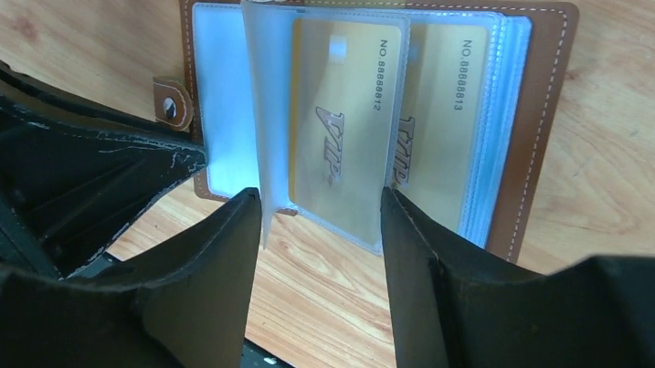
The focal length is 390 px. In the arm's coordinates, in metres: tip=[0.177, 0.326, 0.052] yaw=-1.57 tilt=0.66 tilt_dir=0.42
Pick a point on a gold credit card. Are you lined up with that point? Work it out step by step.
Gold credit card: at (345, 50)
Spot straight below the gripper: (323, 178)
Error right in the picture: about 0.011 m
Error up in the picture: about 0.055 m
Picture right, in the arm's axes = (cos(yaw), sin(yaw)) = (cos(-1.57), sin(-1.57)) = (0.001, -1.000)
Picture up, in the arm's axes = (-sin(yaw), cos(yaw)) = (1.000, 0.001)
Move = error right * picture right + error up * picture up = 0.011 * (0.001, -1.000) + 0.055 * (1.000, 0.001) = (0.055, -0.011) m
New position = tip + move = (0.177, 0.326) + (0.055, -0.011) = (0.232, 0.315) m
Length of the move = sqrt(0.055^2 + (-0.011)^2) = 0.056 m
Lined up (within 0.02 m)? 0.056 >= 0.02, so no
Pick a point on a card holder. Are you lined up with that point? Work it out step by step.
Card holder: at (536, 25)
Spot straight below the gripper: (323, 178)
Error right in the picture: about 0.079 m
Error up in the picture: about 0.064 m
Picture right, in the arm's axes = (cos(yaw), sin(yaw)) = (cos(-1.57), sin(-1.57)) = (0.001, -1.000)
Picture up, in the arm's axes = (-sin(yaw), cos(yaw)) = (1.000, 0.001)
Move = error right * picture right + error up * picture up = 0.079 * (0.001, -1.000) + 0.064 * (1.000, 0.001) = (0.064, -0.079) m
New position = tip + move = (0.177, 0.326) + (0.064, -0.079) = (0.241, 0.247) m
Length of the move = sqrt(0.064^2 + (-0.079)^2) = 0.102 m
Lined up (within 0.02 m)? 0.102 >= 0.02, so no
